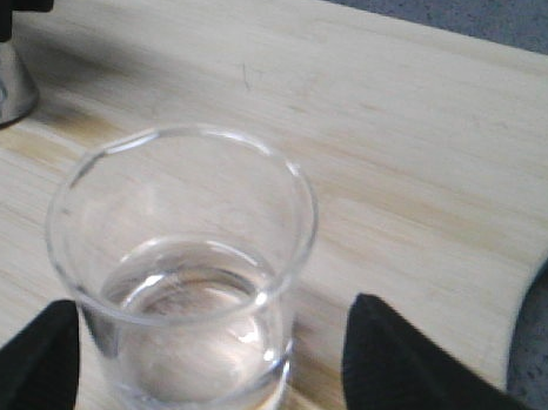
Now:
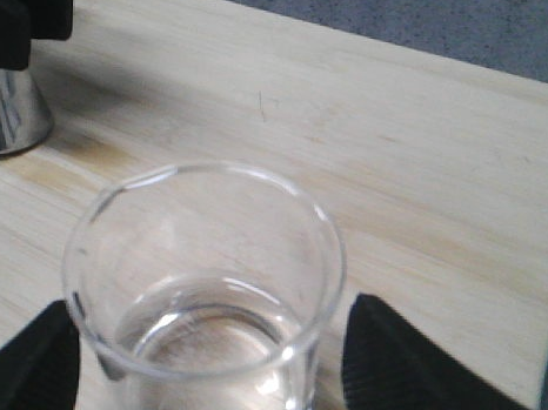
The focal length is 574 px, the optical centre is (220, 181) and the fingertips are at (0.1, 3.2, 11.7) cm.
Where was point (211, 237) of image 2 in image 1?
[191, 202]
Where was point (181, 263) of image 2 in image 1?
[163, 227]
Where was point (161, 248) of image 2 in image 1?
[143, 213]
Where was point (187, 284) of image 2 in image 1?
[169, 247]
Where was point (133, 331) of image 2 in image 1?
[119, 292]
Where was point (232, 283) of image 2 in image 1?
[213, 245]
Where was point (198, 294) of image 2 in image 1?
[182, 256]
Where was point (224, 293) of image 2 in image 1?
[207, 255]
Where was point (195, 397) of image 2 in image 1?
[179, 348]
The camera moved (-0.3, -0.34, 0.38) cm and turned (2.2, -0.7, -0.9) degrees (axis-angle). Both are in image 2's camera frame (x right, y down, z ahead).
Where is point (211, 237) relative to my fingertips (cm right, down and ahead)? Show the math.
Same point in image 1: (191, 202)
Lens distortion: small, but the parallax is too slight for a reliable depth
Estimated depth ≈ 17.3 cm
Right of the camera = (x − centre x) × depth / focal length = (211 − 220) × 17.3 / 574 = -0.3 cm
Down from the camera = (y − centre y) × depth / focal length = (237 − 181) × 17.3 / 574 = 1.7 cm
From the fingertips = (right, down, depth) − fingertips = (-0.3, 1.7, 17.3) − (0.1, 3.2, 11.7) = (-0.4, -1.5, 5.6) cm
Between the fingers? no
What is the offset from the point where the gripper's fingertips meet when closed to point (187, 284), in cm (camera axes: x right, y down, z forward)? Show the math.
Same point in image 1: (169, 247)
Lens distortion: small, but the parallax is too slight for a reliable depth
Estimated depth ≈ 16.2 cm
Right of the camera = (x − centre x) × depth / focal length = (187 − 220) × 16.2 / 574 = -0.9 cm
Down from the camera = (y − centre y) × depth / focal length = (284 − 181) × 16.2 / 574 = 2.9 cm
From the fingertips = (right, down, depth) − fingertips = (-0.9, 2.9, 16.2) − (0.1, 3.2, 11.7) = (-1.0, -0.3, 4.5) cm
Between the fingers? no
